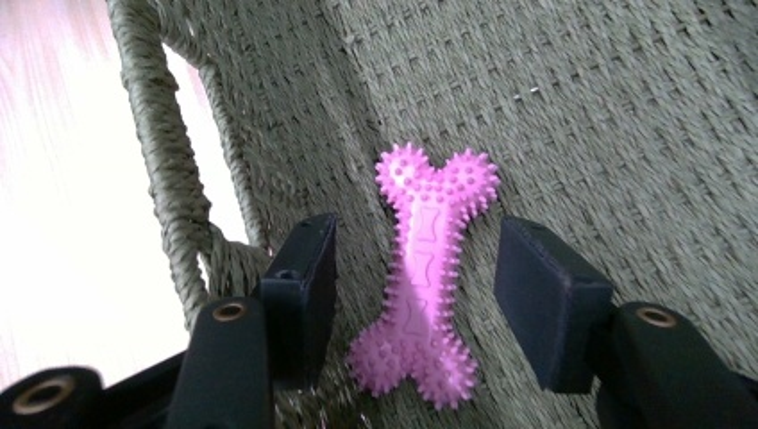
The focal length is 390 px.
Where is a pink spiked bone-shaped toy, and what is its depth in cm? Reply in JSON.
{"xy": [408, 344], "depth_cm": 16.7}
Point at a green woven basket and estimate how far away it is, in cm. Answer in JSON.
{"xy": [597, 90], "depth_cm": 19.4}
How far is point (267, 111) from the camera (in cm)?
22.3
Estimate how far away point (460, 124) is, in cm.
20.6
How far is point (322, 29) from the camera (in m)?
0.230
